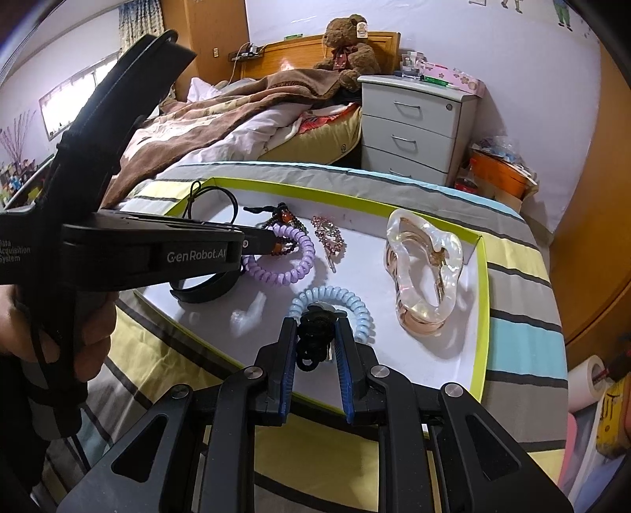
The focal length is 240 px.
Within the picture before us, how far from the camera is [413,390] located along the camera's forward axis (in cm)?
6.6

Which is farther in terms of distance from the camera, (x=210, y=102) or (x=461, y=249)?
(x=210, y=102)

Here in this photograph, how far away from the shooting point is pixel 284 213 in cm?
21.7

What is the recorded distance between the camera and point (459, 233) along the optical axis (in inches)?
6.66

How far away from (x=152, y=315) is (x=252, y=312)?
0.092 meters

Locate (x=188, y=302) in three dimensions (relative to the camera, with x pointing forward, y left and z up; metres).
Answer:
(0.169, 0.097, -0.029)

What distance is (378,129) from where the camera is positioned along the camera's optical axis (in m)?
0.829

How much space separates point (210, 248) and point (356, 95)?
3.508 ft

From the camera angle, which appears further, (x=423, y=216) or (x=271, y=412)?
(x=423, y=216)

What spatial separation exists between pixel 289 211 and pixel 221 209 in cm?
8.8

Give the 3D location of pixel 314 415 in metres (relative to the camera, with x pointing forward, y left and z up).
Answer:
(0.119, 0.000, -0.085)

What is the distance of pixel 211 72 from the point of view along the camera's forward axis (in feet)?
4.692

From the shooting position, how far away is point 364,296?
0.555ft

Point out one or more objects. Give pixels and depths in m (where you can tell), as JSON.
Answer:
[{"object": "black band", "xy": [207, 288]}, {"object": "pink rhinestone clip", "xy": [329, 234], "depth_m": 0.208}, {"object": "blue coil tie", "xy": [351, 307]}, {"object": "black knotted hair tie", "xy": [315, 335]}, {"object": "purple coil hair tie", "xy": [292, 268]}]

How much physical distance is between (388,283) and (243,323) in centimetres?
10.9

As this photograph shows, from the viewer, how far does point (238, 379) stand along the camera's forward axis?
0.073 metres

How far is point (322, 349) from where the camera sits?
117mm

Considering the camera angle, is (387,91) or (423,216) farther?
(387,91)
